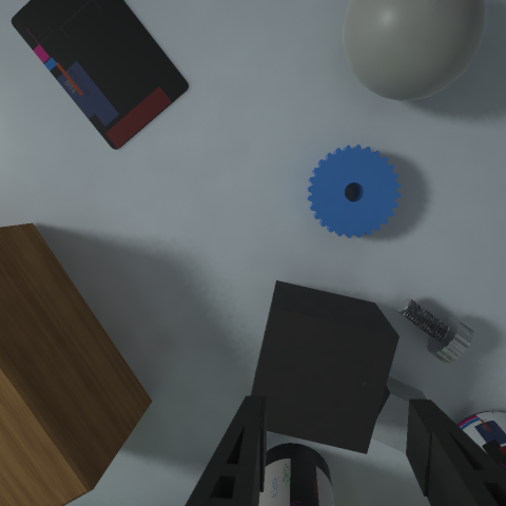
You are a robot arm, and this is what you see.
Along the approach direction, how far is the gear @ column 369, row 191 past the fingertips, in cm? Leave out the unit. 12.1
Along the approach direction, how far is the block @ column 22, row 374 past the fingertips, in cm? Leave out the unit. 6.5
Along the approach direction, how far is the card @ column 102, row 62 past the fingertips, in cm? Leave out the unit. 14.1
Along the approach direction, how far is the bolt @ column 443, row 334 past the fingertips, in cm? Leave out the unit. 11.8
